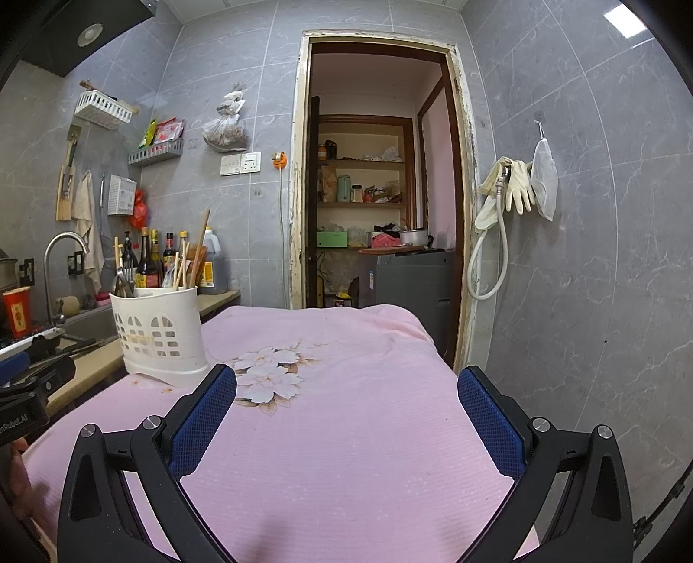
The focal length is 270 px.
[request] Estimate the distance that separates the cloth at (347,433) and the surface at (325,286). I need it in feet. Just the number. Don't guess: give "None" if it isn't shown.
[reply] 7.0
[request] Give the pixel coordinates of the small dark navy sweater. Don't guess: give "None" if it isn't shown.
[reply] None
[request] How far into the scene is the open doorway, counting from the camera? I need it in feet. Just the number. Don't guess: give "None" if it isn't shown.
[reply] 7.3
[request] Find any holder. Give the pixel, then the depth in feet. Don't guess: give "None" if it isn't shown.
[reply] (158,338), 0.9 feet
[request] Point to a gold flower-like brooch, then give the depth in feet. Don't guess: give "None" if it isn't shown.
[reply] None
